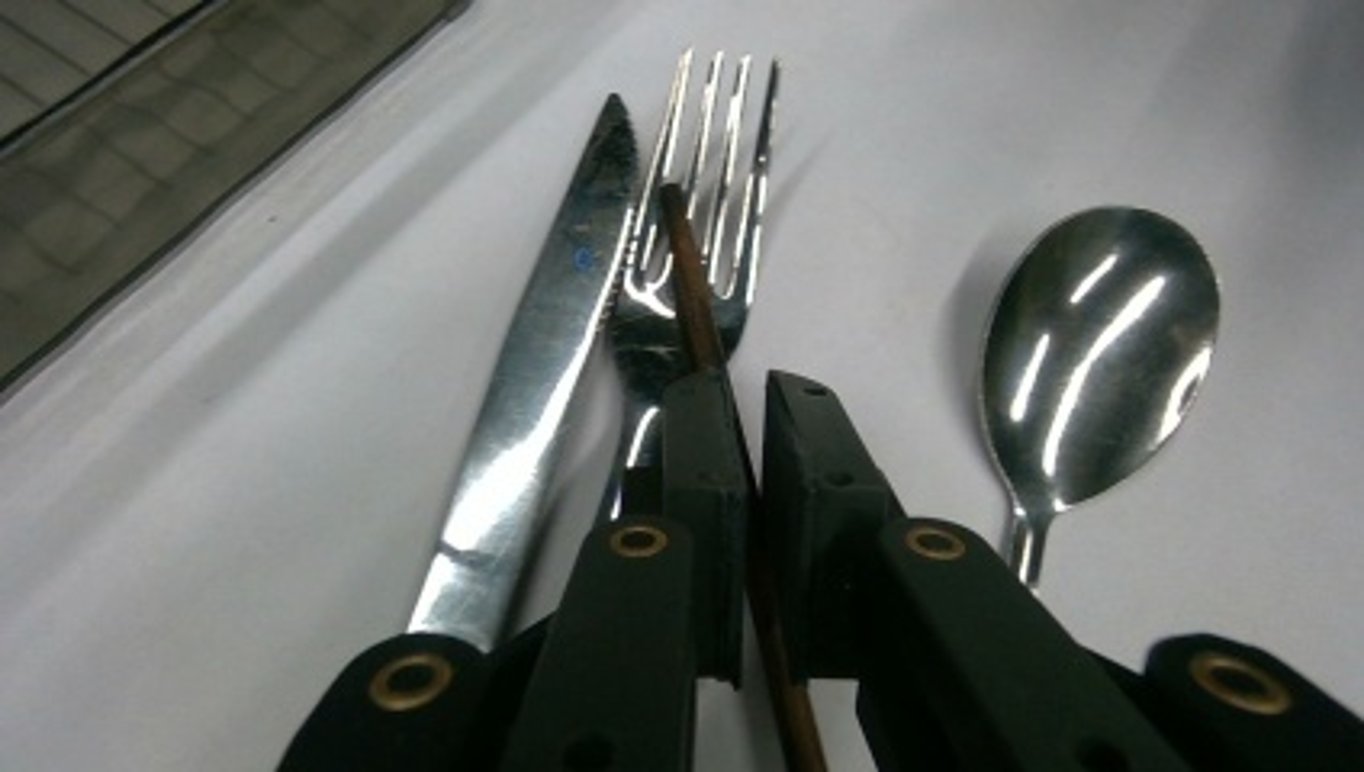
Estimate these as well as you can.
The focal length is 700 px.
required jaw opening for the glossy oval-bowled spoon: 46 millimetres
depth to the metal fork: 123 millimetres
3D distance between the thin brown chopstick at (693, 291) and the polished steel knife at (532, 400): 33 millimetres
